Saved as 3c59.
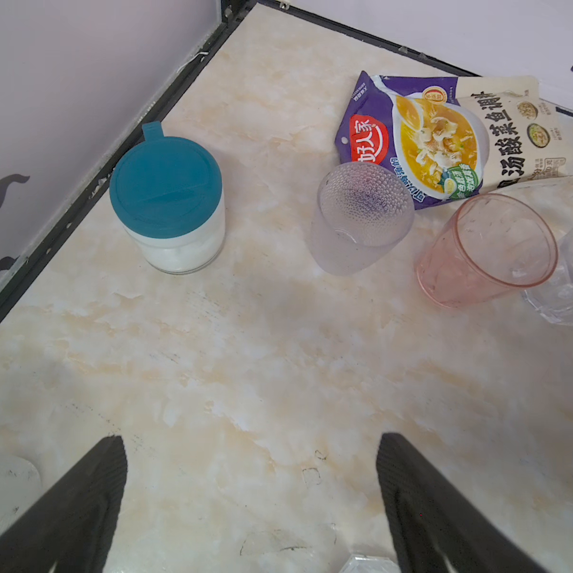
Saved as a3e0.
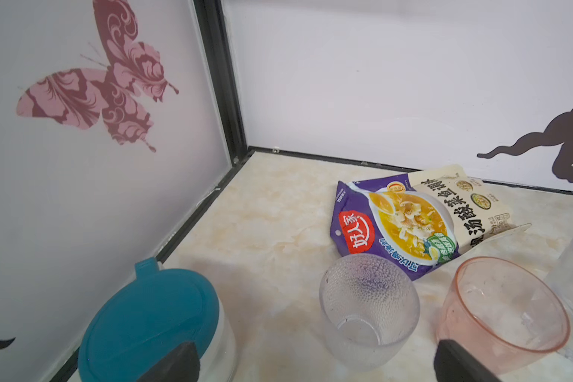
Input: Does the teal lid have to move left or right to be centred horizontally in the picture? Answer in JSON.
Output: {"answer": "right"}
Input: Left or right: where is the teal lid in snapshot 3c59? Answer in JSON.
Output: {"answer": "left"}
